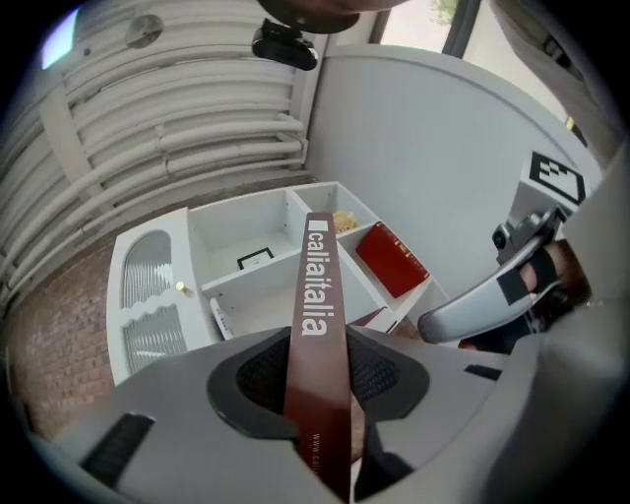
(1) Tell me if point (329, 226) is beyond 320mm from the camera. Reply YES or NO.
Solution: NO
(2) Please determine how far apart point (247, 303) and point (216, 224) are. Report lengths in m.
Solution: 0.337m
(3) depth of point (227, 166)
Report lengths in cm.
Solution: 90.6cm
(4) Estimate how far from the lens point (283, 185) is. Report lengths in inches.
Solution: 46.0in
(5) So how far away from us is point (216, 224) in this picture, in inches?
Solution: 20.7in
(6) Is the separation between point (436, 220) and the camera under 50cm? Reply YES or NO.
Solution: NO
